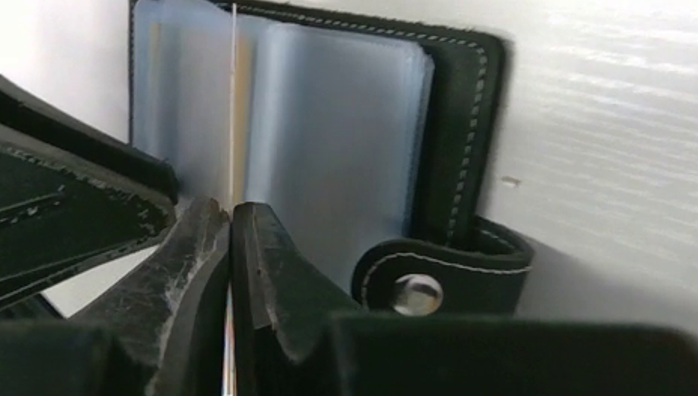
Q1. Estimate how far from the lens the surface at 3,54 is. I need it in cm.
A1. 36.6 centimeters, roughly.

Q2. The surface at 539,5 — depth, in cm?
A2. Roughly 14.2 centimeters from the viewpoint.

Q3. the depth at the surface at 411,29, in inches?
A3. About 6.4 inches.

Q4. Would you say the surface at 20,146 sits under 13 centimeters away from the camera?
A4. No

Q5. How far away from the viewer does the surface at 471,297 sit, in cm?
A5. Roughly 14.8 centimeters.

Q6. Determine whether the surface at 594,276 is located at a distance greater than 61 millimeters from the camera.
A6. Yes

